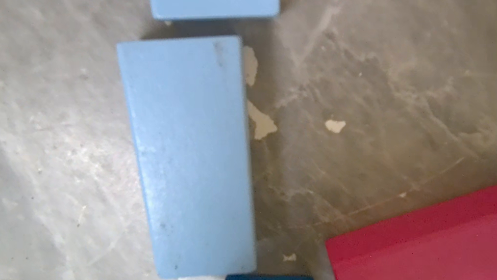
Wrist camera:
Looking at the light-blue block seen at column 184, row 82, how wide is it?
Approximately 2.8cm

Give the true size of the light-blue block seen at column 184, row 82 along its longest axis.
Approximately 5.8cm

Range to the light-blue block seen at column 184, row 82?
Approximately 7.8cm

